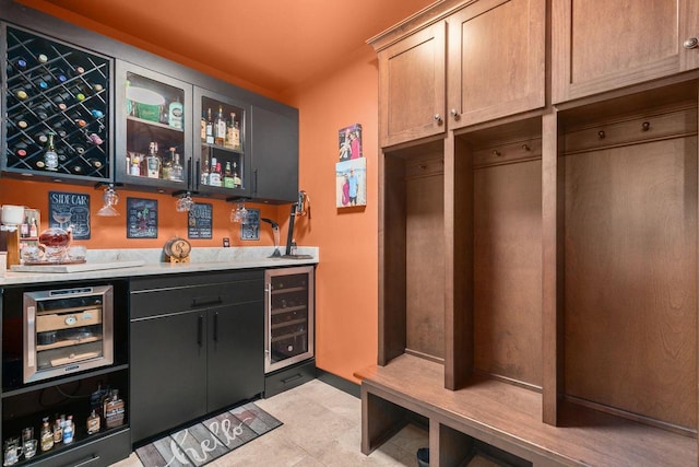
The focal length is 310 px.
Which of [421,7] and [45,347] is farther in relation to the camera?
[421,7]

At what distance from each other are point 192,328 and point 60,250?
34.9 inches

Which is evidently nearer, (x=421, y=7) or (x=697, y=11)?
(x=697, y=11)

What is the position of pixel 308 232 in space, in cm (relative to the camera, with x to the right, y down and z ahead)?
(-39, -1, 300)

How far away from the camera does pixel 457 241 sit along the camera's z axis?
168cm

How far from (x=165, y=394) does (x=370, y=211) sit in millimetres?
1829

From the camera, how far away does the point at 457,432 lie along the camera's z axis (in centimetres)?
161

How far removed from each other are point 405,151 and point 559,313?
1218 millimetres

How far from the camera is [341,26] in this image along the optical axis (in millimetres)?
2244

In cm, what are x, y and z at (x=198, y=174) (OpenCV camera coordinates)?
(-117, -46, 242)

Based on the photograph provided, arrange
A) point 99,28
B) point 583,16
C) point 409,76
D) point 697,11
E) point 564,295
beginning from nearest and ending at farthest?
point 697,11, point 583,16, point 564,295, point 409,76, point 99,28

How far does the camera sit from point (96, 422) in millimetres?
1742

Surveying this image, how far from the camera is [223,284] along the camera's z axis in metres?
2.23

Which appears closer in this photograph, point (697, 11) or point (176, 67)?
point (697, 11)

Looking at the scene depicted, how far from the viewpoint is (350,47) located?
8.20ft

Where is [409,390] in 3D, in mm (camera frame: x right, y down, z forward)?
(313, 827, 1647)

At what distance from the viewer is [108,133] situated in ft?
6.67

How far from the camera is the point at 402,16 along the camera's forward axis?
2158 millimetres

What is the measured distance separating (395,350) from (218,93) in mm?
2384

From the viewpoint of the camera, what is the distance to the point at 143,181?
2.17m

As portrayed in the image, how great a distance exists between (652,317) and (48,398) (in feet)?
10.9

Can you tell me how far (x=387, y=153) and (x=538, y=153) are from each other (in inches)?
33.3

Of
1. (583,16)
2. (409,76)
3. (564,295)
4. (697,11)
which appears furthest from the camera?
(409,76)
